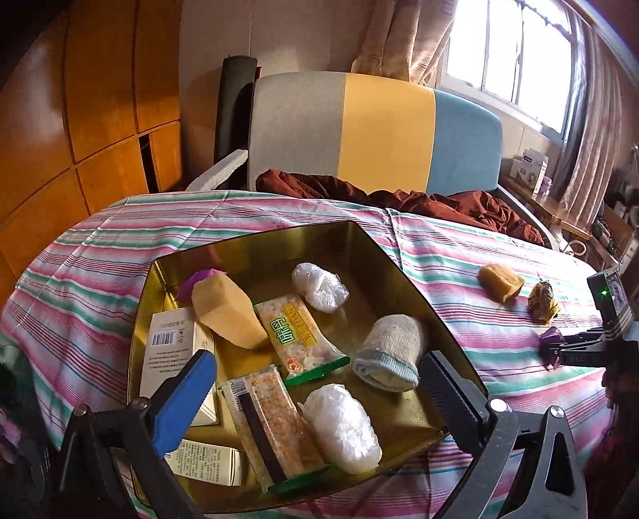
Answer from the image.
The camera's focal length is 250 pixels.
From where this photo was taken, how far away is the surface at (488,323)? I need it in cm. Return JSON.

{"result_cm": 26.4}

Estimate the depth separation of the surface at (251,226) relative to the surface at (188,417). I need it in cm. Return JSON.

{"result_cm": 32.7}

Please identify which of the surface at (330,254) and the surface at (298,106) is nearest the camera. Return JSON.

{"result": "surface at (330,254)"}

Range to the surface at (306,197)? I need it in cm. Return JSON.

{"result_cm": 54.4}

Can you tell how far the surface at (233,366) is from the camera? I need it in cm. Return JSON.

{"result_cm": 21.7}

